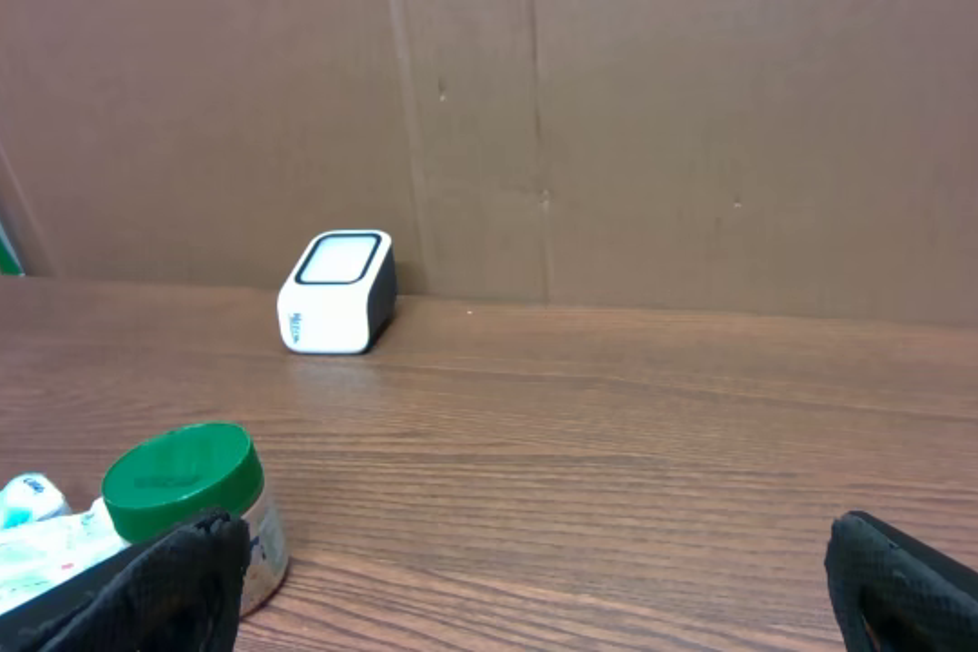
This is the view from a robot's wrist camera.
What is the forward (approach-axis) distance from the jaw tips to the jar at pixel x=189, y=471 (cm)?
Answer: 15.1 cm
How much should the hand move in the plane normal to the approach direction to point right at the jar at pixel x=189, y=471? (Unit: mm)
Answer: left 173 mm / down 109 mm
